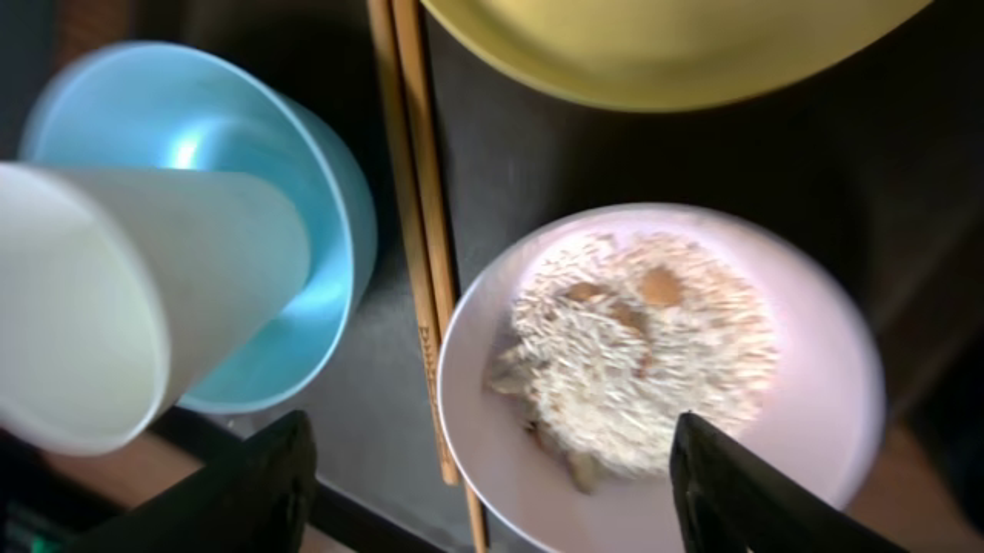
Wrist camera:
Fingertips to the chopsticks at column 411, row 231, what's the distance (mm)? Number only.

110

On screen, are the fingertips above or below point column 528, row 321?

below

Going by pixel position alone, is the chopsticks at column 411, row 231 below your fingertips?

no

